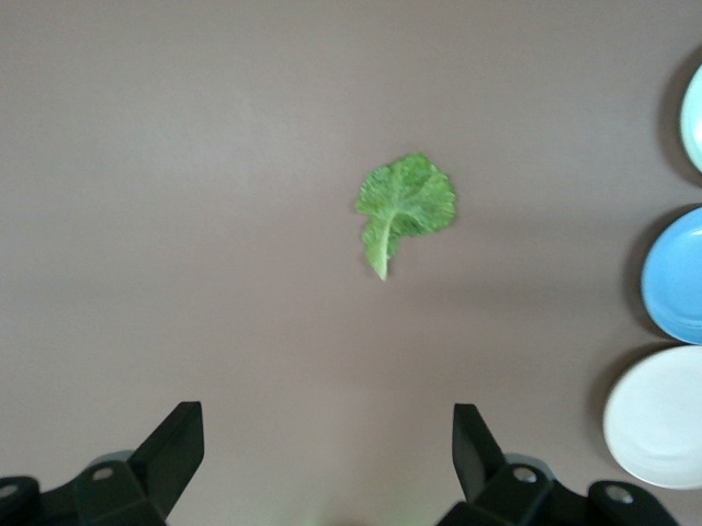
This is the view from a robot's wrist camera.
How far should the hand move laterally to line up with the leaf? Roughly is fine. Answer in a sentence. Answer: It comes to 8 cm right.
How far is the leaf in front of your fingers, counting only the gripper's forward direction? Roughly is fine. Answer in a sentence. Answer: That'd be 42 cm.
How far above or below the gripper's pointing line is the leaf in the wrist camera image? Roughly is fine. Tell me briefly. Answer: 12 cm up relative to the gripper axis.
